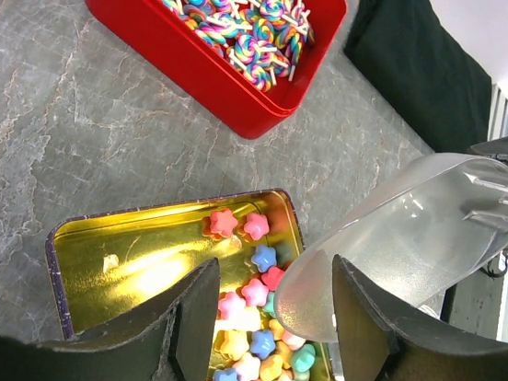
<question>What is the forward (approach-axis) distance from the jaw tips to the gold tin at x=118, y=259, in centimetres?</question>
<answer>Roughly 6.1 cm.</answer>
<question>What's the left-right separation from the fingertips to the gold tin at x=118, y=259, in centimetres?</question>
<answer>Estimate: 11.2 cm left.</answer>
